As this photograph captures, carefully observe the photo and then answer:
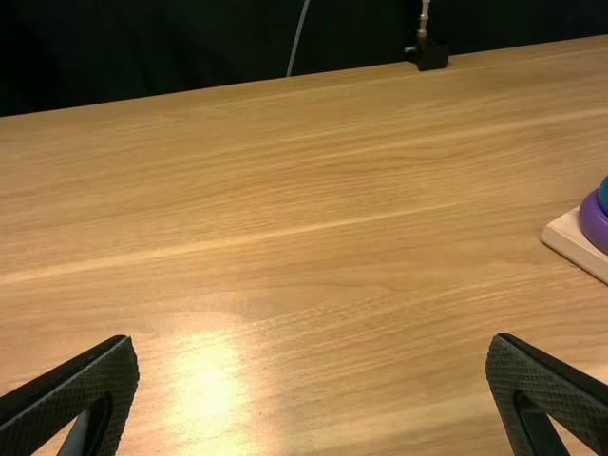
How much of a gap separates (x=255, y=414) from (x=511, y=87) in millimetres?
508

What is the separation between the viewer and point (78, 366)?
0.068m

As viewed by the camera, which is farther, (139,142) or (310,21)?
(310,21)

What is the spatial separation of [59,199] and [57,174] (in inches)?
2.24

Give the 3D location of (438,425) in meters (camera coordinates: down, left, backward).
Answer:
(0.105, -0.069, -0.193)

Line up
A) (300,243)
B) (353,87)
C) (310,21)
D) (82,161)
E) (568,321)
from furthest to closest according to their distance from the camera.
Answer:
(310,21)
(353,87)
(82,161)
(300,243)
(568,321)

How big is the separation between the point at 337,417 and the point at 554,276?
0.181 meters

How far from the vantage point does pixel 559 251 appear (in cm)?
27.0

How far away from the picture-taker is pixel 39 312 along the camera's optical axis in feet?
0.884

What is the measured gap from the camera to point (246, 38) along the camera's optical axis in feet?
2.171

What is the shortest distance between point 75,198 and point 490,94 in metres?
0.507

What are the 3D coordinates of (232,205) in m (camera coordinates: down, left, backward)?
(-0.019, 0.070, -0.347)

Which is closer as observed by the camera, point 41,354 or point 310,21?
point 41,354

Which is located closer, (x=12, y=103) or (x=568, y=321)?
(x=568, y=321)

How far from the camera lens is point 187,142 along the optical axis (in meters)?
0.443

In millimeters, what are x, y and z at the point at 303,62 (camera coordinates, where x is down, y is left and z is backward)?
(-302, 7, -681)

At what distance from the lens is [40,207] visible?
1.203 ft

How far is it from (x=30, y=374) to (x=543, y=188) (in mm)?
420

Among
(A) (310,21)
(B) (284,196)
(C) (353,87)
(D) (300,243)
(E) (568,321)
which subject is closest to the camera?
(E) (568,321)

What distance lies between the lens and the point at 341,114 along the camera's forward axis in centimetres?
46.7

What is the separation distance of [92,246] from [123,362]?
28.5 centimetres

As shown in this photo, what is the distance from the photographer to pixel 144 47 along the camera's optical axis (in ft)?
2.115

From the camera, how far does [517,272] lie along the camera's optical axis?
0.868 ft
